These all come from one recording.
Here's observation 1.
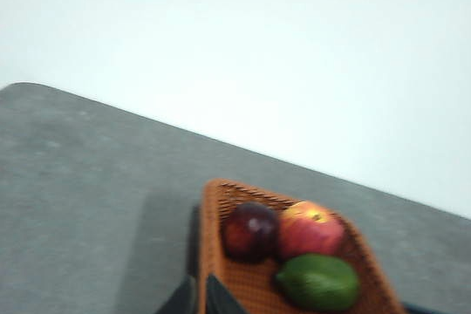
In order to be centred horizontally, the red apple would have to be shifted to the left.
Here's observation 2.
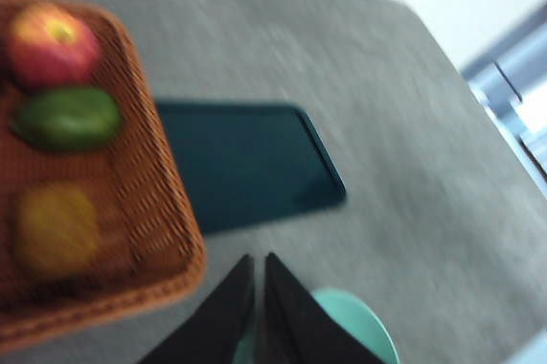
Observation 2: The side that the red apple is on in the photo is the left.
